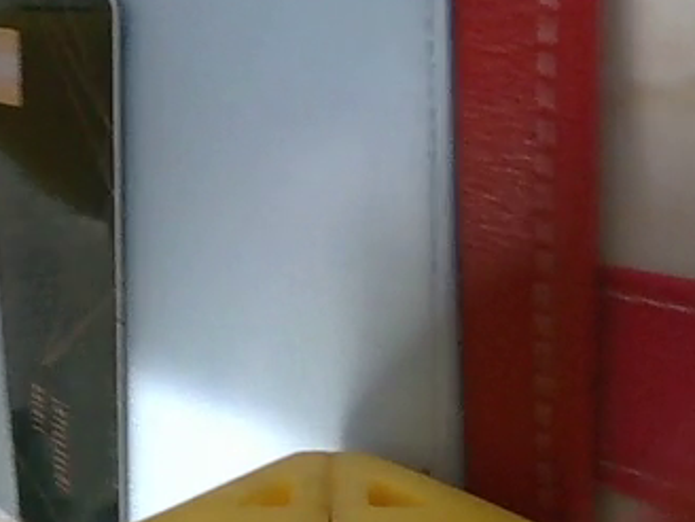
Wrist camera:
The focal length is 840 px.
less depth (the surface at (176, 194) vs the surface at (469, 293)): the surface at (469, 293)
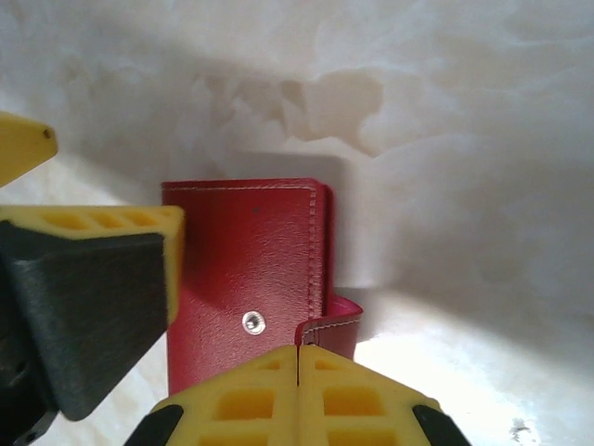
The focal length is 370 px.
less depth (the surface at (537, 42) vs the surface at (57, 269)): the surface at (57, 269)
